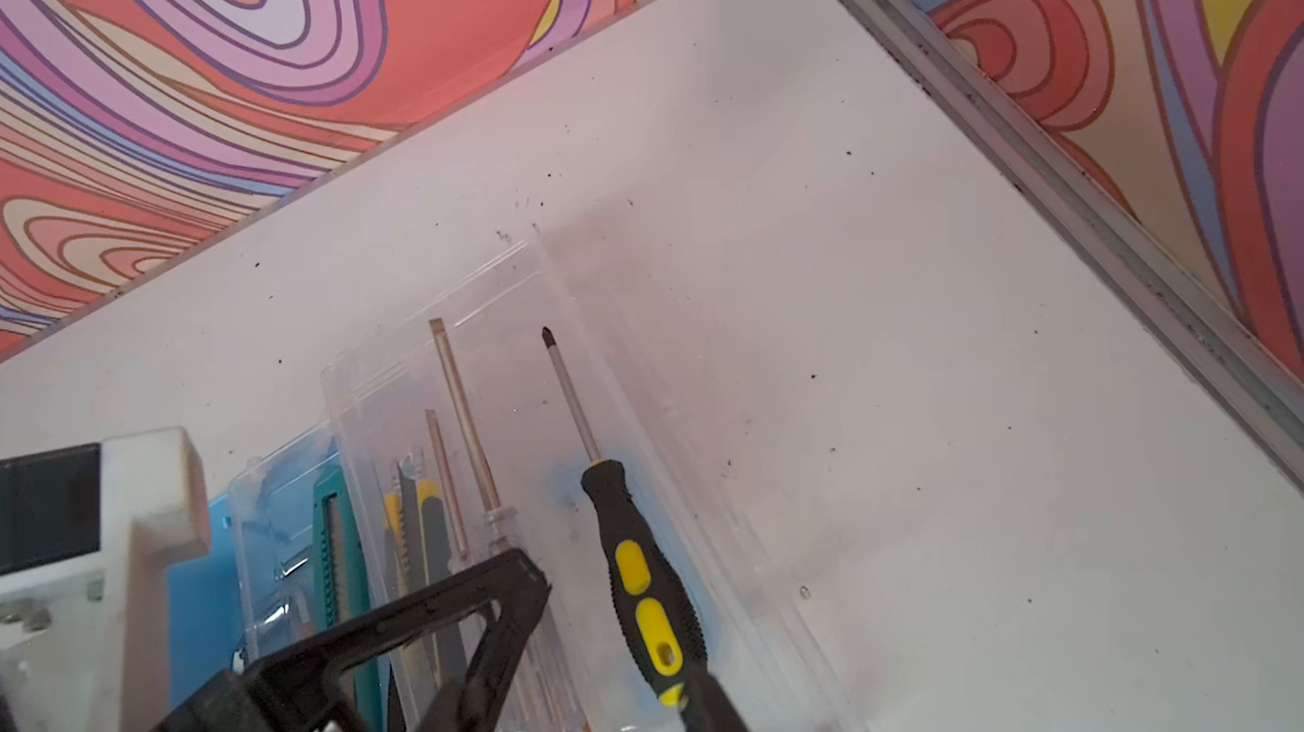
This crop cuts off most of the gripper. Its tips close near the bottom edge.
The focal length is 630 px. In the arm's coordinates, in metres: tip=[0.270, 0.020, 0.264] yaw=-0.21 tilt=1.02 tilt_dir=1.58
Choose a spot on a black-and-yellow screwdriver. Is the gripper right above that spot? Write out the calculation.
Black-and-yellow screwdriver: pixel (661, 628)
Going straight down, the gripper lands at: (731, 720)
Offset right in the picture ≈ -0.007 m
Offset up in the picture ≈ 0.024 m
Picture right, in the arm's axes = (cos(yaw), sin(yaw)) = (cos(-0.21), sin(-0.21)) = (0.978, -0.208)
Picture up, in the arm's axes = (-sin(yaw), cos(yaw)) = (0.208, 0.978)
Move = offset right * picture right + offset up * picture up = -0.007 * (0.978, -0.208) + 0.024 * (0.208, 0.978) = (-0.002, 0.025) m
Target = tip + move = (0.270, 0.020) + (-0.002, 0.025) = (0.268, 0.045) m
Distance to move = sqrt((-0.002)^2 + 0.025^2) = 0.025 m
Lined up (within 0.02 m)? 0.025 >= 0.02, so no
